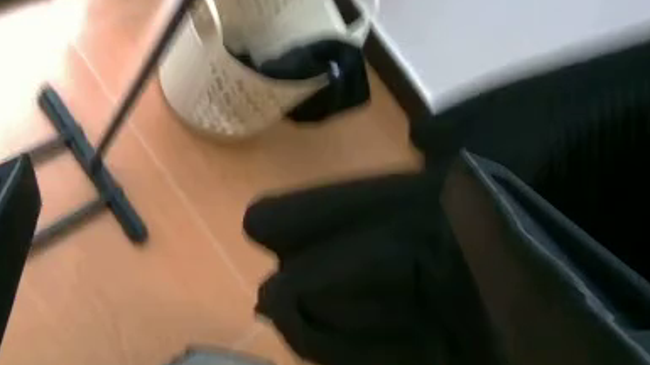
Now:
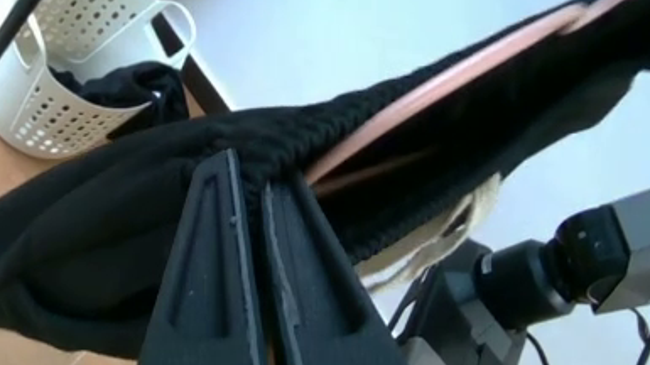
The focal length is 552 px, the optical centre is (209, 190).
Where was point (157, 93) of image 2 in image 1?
[336, 72]
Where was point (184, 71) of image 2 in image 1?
[367, 46]
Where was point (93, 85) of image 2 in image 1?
[270, 64]
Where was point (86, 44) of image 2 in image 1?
[263, 22]
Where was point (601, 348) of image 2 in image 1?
out of view
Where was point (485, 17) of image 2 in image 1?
out of view
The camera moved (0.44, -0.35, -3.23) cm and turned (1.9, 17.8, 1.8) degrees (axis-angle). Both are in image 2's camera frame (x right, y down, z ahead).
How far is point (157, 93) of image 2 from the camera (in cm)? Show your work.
In image 1: (336, 72)
Lens distortion: small
Corrected for the turn = (336, 72) rotated by (-1.9, -17.8, -1.8) degrees = (159, 92)
Disparity in x = 159 − 157 = 2 px, too small to triangulate
Depth ≈ 118.8 cm
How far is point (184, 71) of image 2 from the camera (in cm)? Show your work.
In image 1: (367, 46)
Lens distortion: small
Corrected for the turn = (367, 46) rotated by (-1.9, -17.8, -1.8) degrees = (187, 68)
Disparity in x = 187 − 184 = 3 px, too small to triangulate
Depth ≈ 169.3 cm
